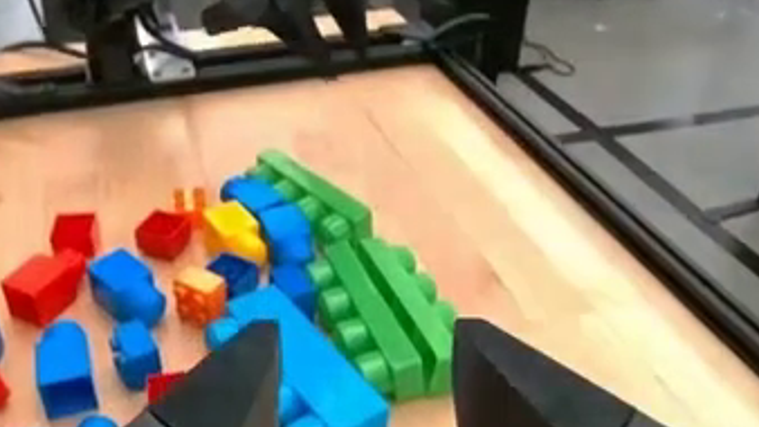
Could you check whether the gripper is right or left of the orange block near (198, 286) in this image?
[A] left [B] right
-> B
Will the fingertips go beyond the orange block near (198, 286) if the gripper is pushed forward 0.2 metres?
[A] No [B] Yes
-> A
